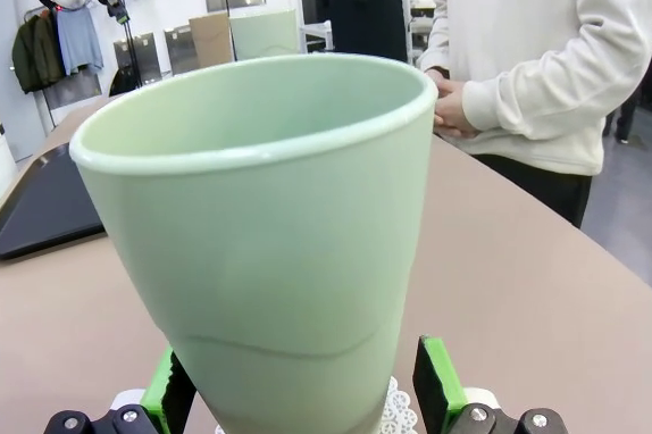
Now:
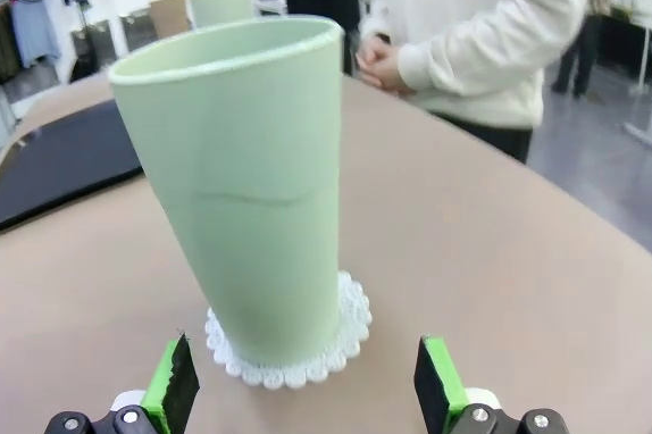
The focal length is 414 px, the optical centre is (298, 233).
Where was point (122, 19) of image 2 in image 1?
[166, 34]
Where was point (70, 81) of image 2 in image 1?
[111, 94]
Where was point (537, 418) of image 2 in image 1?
on the gripper
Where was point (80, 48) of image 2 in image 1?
[123, 59]
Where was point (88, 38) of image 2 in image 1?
[131, 50]
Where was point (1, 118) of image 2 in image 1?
[41, 123]
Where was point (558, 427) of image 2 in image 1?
on the gripper
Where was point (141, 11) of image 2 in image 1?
[185, 27]
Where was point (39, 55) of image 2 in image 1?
[81, 63]
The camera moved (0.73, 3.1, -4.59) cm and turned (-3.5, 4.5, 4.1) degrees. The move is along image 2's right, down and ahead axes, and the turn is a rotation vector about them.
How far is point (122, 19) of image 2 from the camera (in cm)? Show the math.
In image 1: (166, 34)
Lens distortion: too large to triangulate
Estimated depth ≈ 327.1 cm
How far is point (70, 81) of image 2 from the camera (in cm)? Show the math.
In image 1: (111, 94)
Lens distortion: too large to triangulate
Estimated depth ≈ 327.2 cm
